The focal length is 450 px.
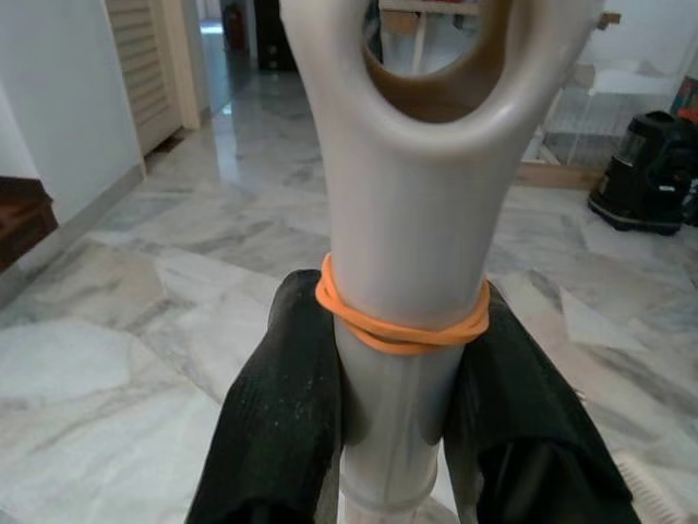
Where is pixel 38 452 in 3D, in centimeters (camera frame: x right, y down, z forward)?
(-63.7, 39.6, 89.4)

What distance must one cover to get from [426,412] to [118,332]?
128.9 cm

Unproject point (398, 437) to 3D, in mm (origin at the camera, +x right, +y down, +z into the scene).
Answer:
(8, 31, 76)

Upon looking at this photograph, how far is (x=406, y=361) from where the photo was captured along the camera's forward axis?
0.207ft

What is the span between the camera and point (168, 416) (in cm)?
97.1

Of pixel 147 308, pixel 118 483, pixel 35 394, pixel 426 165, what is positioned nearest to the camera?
pixel 426 165

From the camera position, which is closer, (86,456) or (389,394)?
(389,394)

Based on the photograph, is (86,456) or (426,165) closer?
(426,165)

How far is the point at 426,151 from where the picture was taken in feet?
0.187

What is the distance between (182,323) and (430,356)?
1.259 m

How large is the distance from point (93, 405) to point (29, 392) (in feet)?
0.530

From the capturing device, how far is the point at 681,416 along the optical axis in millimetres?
1026

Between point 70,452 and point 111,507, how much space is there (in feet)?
0.540

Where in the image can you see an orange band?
(400, 331)

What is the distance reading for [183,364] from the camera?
1.096m

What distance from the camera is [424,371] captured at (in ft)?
0.214

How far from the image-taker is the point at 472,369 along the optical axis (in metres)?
0.071

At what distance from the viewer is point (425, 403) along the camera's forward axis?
0.071 m
